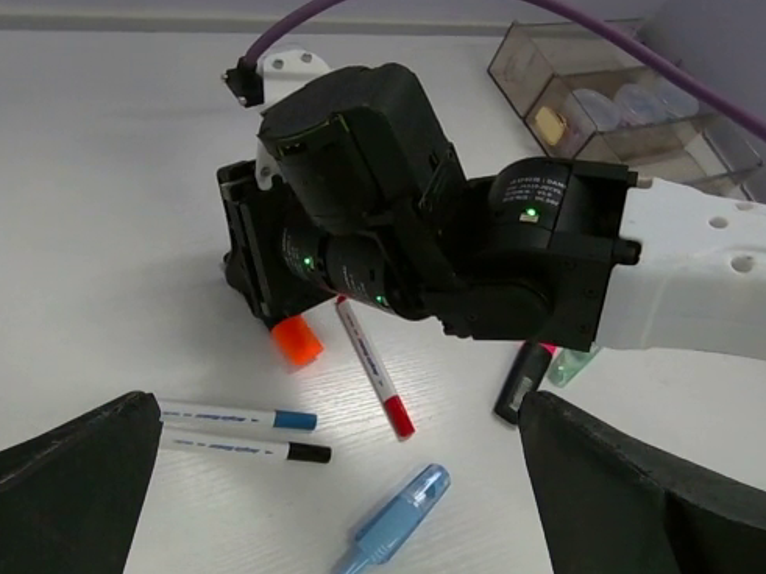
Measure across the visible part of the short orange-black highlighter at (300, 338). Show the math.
Physical size ≈ 2.8 cm
Endpoints: (280, 352), (312, 330)
Size in pixels = √((312 − 280)² + (352 − 330)²) = 39 px
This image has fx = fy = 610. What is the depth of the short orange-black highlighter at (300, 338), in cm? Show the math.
Distance = focal length × physical size / size in pixels = 610 × 2.8 / 39 = 43.8 cm
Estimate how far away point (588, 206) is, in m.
0.261
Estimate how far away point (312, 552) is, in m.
0.392
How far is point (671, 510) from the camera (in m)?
0.078
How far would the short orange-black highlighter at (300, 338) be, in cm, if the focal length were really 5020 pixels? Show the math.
Distance = focal length × physical size / size in pixels = 5020 × 2.8 / 39 = 360.4 cm
